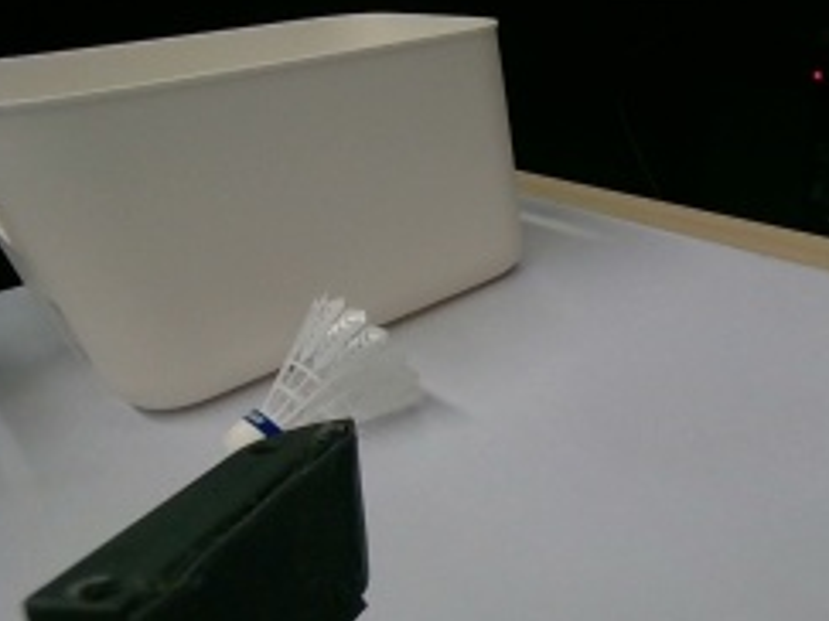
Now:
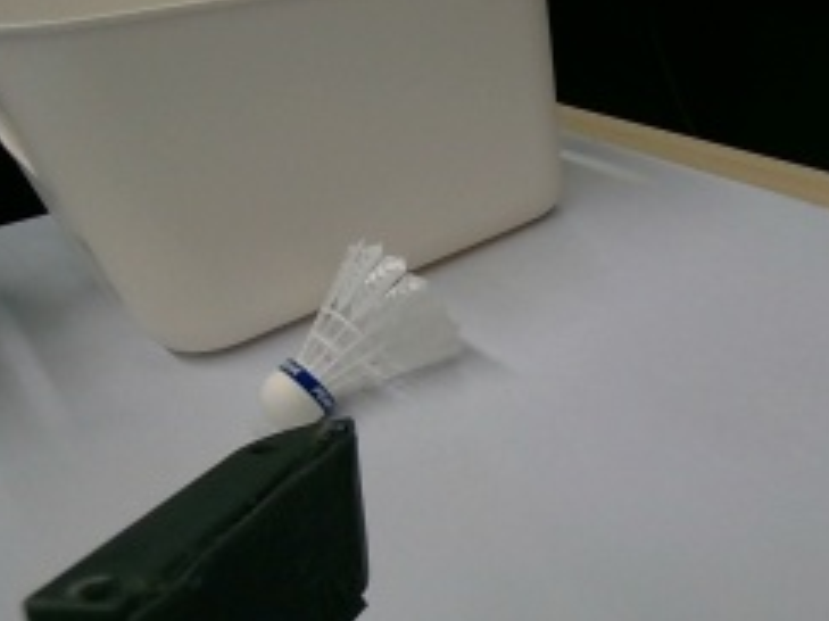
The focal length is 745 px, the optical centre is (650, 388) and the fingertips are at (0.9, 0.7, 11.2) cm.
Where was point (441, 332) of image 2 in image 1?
[402, 381]
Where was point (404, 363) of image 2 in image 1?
[366, 411]
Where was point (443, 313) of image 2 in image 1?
[403, 362]
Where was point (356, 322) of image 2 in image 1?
[318, 372]
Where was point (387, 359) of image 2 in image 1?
[348, 408]
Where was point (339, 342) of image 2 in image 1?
[302, 392]
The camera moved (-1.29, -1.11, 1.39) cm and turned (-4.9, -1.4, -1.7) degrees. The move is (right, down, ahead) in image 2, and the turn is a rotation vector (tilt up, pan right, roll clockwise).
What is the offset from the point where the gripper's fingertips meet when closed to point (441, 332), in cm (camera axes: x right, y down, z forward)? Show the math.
Same point in image 1: (402, 381)
Lens distortion: small
With the camera's turn undone = (402, 381) rotated by (4.9, 1.4, 1.7) degrees = (422, 310)
Disparity in y = 310 - 332 = -22 px
Pixels from centre = 310 - 388 = -78 px
Depth = (focal length × move down - pixels from centre × move ahead) / disparity = (745 × (-1.11) - (-78) × 1.39) / (-22) = (-826.95 - (-108.42)) / (-22) = -718.53 / (-22) = 32.7 cm
Right of the camera = (x - centre x) × depth / focal length = (441 - 650) × 32.7 / 745 = -9.2 cm
Down from the camera = (y - centre y) × depth / focal length = (332 - 388) × 32.7 / 745 = -2.5 cm
From the fingertips = (right, down, depth) - fingertips = (-9.2, -2.5, 32.7) - (0.9, 0.7, 11.2) = (-10.1, -3.2, 21.5) cm
Is that point where the fingertips would close? no
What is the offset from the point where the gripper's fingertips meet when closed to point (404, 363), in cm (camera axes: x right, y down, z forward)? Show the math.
Same point in image 1: (366, 411)
Lens distortion: small
With the camera's turn undone = (366, 411) rotated by (4.9, 1.4, 1.7) degrees = (387, 339)
Disparity in y = 339 - 363 = -24 px
Pixels from centre = 339 - 388 = -49 px
Depth = (focal length × move down - pixels from centre × move ahead) / disparity = (745 × (-1.11) - (-49) × 1.39) / (-24) = (-826.95 - (-68.11)) / (-24) = -758.84 / (-24) = 31.6 cm
Right of the camera = (x - centre x) × depth / focal length = (404 - 650) × 31.6 / 745 = -10.4 cm
Down from the camera = (y - centre y) × depth / focal length = (363 - 388) × 31.6 / 745 = -1.1 cm
From the fingertips = (right, down, depth) - fingertips = (-10.4, -1.1, 31.6) - (0.9, 0.7, 11.2) = (-11.3, -1.8, 20.4) cm
Is that point where the fingertips would close? no
